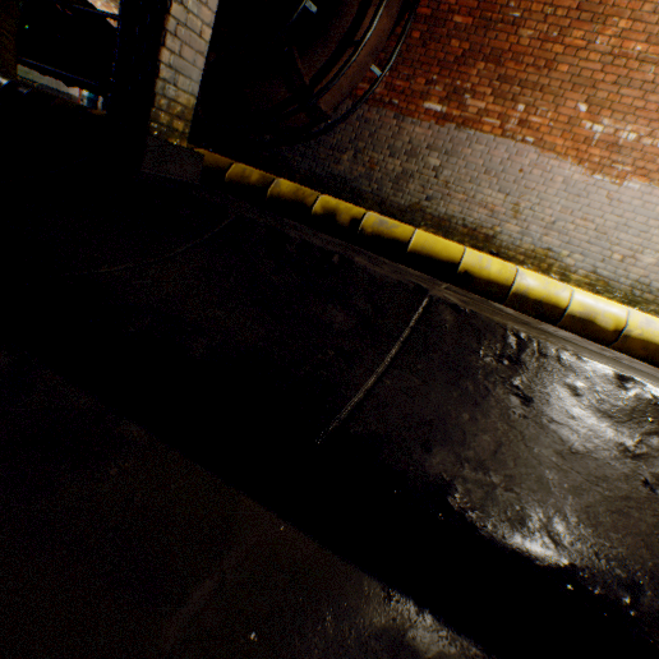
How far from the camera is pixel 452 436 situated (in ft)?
4.74

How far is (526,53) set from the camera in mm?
6133

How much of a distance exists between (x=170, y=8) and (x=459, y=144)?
5159 millimetres

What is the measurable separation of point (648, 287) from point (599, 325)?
3.48 metres

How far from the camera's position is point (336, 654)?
751 millimetres

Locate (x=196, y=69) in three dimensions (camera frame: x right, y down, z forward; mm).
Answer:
(-992, -1912, 3088)

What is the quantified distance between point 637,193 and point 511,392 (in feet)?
19.6

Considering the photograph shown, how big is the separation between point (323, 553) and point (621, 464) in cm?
126

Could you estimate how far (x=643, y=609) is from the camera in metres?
0.99

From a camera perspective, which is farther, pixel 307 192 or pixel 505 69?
pixel 505 69

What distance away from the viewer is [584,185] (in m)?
6.26

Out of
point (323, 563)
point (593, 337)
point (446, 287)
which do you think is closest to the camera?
point (323, 563)

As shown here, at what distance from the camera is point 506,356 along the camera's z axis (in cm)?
193

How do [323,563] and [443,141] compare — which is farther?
[443,141]

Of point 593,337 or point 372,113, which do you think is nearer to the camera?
point 593,337

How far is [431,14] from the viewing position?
21.1ft

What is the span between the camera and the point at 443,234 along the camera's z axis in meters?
7.07

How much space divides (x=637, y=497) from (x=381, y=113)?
7.06m

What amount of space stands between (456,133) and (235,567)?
7.26m

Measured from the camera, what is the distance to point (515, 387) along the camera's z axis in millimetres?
1798

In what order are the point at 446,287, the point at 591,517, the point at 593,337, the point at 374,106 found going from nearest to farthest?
the point at 591,517 → the point at 446,287 → the point at 593,337 → the point at 374,106

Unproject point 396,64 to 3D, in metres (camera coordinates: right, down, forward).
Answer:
(1.06, -4.23, 6.87)

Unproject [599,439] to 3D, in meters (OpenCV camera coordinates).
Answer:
(1.06, 0.44, 1.64)
